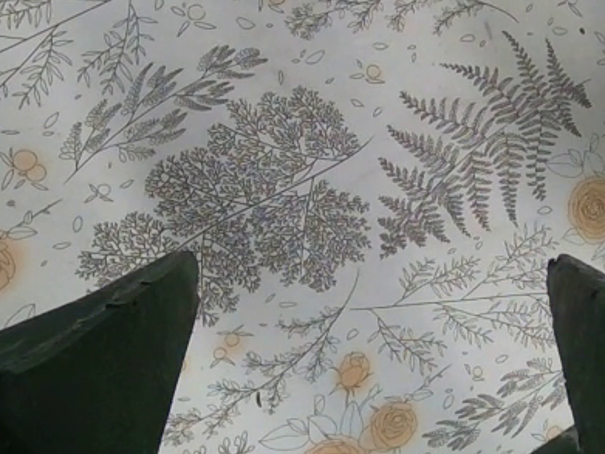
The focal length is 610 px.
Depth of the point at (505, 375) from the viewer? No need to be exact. Approximately 0.34 meters
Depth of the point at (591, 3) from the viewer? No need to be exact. Approximately 0.33 meters
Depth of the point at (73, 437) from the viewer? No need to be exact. Approximately 0.10 meters
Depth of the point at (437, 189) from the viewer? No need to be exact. Approximately 0.33 meters
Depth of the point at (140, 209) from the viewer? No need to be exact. Approximately 0.30 meters
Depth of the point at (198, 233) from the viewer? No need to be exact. Approximately 0.31 meters
